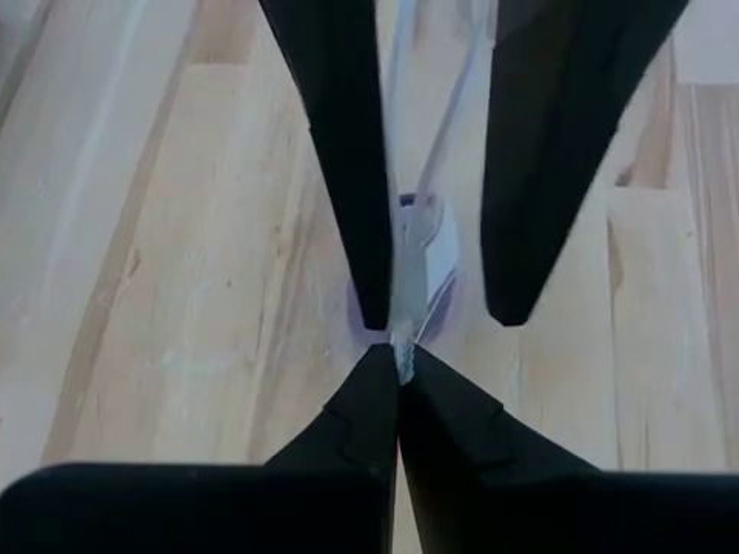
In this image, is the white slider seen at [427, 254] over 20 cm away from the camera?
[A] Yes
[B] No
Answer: A
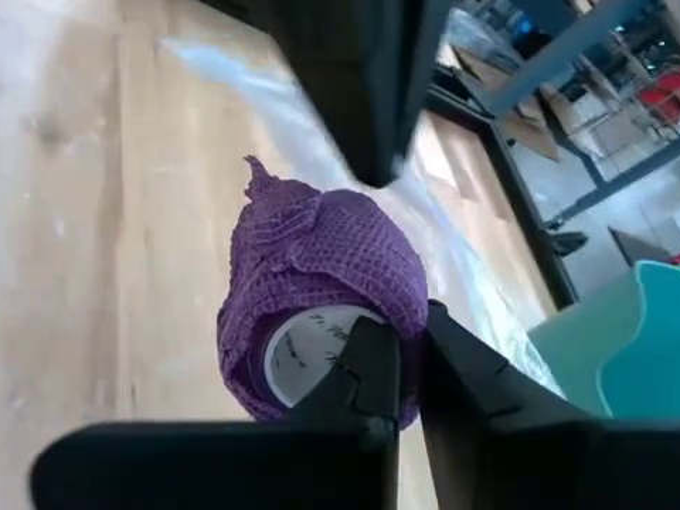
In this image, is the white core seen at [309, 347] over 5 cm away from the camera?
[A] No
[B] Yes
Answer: B
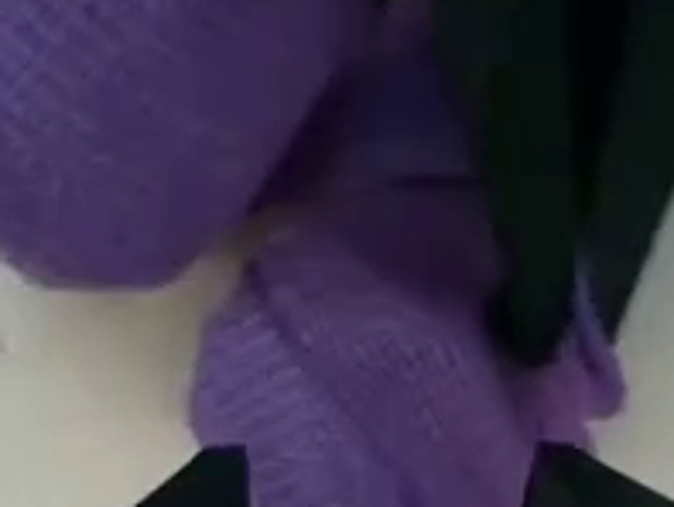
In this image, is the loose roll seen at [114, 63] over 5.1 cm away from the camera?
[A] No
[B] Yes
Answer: B
